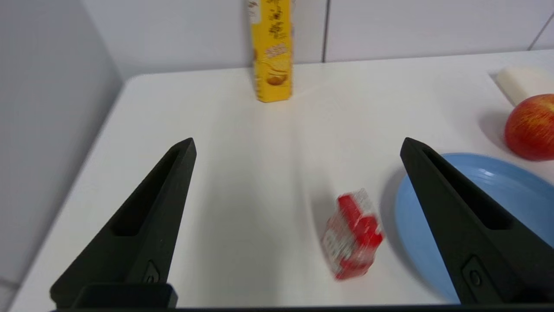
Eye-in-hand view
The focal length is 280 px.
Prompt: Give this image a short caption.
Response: Open gripper over a white tabletop with groceries

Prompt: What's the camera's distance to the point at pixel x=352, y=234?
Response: 226 millimetres

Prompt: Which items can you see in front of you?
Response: A yellow package, a red-and-white carton, a blue plate, a red apple-like fruit and a pale object partly in view.

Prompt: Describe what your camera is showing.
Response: Your open gripper is above a white table with a small red-and-white carton, a yellow package, a blue plate and a red fruit that looks like an apple.

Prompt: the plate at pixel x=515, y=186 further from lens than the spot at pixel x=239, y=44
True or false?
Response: False

